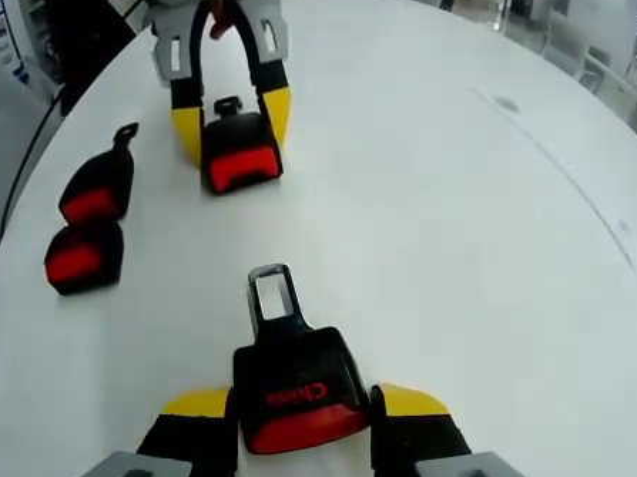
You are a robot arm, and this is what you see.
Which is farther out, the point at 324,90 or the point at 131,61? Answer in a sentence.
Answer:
The point at 131,61 is further away.
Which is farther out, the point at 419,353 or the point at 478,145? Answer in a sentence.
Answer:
The point at 478,145 is further away.
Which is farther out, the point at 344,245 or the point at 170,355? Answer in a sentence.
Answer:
The point at 344,245 is further away.
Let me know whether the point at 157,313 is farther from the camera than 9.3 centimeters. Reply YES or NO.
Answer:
YES
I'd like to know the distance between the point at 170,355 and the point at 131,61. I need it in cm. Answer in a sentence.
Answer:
I'd say 65.2 centimeters.
